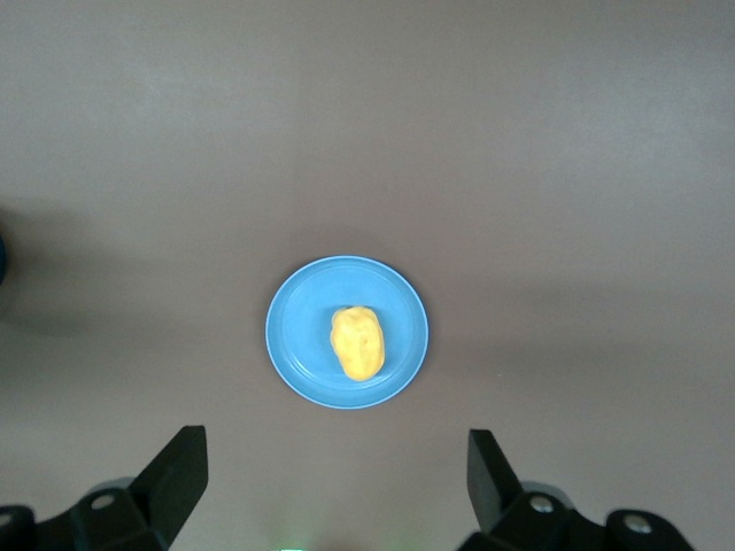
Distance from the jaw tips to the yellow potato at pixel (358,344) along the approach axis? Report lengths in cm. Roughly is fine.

approx. 34 centimeters

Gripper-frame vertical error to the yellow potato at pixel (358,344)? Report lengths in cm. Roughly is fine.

6 centimeters down

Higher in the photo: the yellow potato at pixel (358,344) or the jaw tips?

the yellow potato at pixel (358,344)

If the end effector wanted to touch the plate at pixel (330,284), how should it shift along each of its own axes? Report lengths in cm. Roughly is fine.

3 centimeters to the left, 1 centimeter up, 38 centimeters forward

